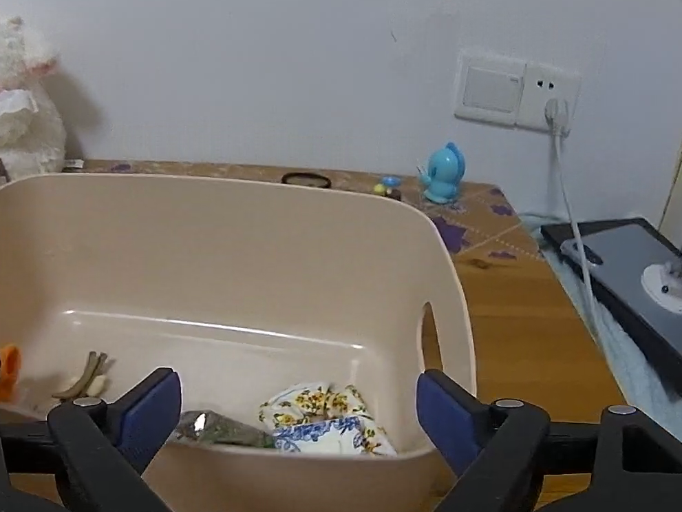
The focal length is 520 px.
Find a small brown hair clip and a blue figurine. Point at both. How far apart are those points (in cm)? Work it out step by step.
Small brown hair clip: at (89, 375), depth: about 32.0 cm
Blue figurine: at (442, 175), depth: about 58.3 cm
Difference in the image plane: about 35.4 cm
Depth difference = 58.3 - 32.0 = 26.3 cm
Total distance = sqrt(difference in the image plane^2 + depth difference^2) = sqrt(35.4^2 + 26.3^2) = 44.1 cm
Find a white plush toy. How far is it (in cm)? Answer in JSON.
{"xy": [10, 100], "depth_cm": 50.3}
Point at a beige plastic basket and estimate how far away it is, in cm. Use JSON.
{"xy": [199, 204], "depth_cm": 33.6}
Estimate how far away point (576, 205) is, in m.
0.69
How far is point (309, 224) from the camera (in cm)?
33.5
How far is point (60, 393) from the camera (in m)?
0.31
